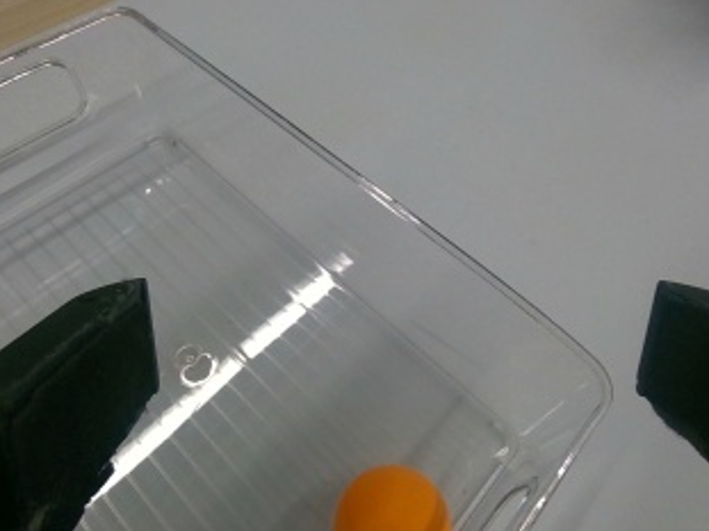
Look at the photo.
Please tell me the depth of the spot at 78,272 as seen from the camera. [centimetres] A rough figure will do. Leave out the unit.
24
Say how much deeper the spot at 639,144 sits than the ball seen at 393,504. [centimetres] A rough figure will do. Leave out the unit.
15
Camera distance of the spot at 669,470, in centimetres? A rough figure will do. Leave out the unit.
22
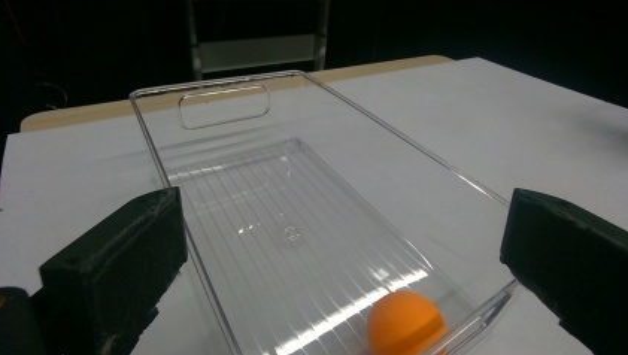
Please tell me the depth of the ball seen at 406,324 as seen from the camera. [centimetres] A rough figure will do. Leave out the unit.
16
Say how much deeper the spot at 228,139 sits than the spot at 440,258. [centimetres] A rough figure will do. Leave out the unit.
10
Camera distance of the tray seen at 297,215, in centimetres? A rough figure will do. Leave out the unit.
27
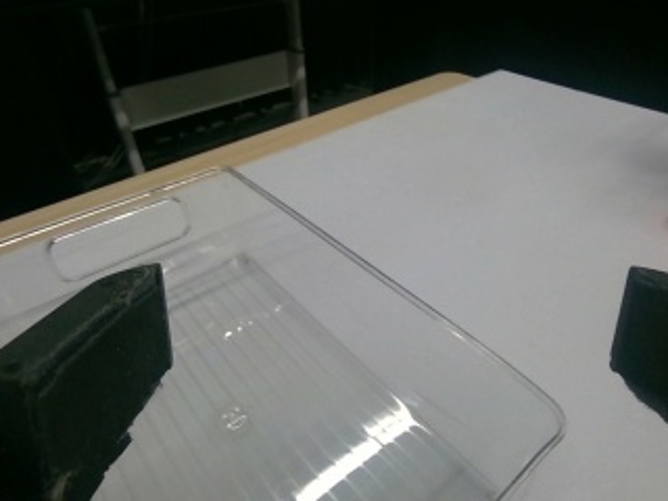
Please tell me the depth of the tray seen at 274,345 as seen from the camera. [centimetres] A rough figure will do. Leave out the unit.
29
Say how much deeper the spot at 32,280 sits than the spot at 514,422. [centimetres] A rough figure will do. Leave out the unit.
8
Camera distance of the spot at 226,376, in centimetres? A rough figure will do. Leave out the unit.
27
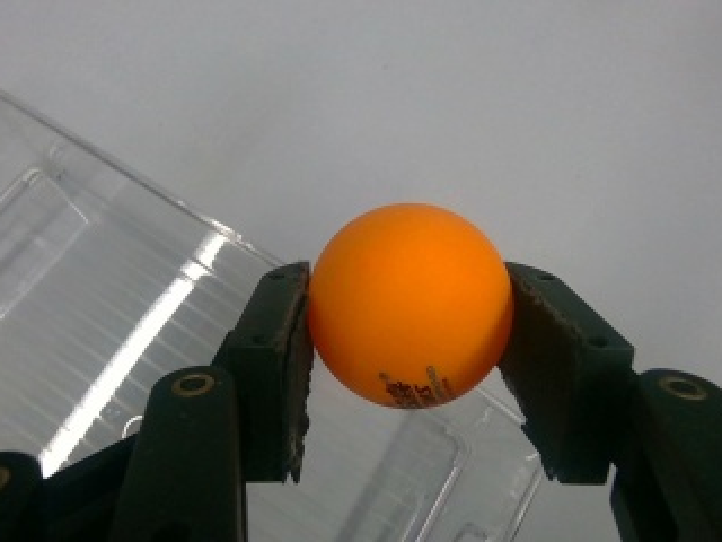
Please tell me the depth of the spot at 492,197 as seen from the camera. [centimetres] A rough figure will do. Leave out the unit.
27
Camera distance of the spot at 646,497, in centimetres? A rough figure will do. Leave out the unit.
6
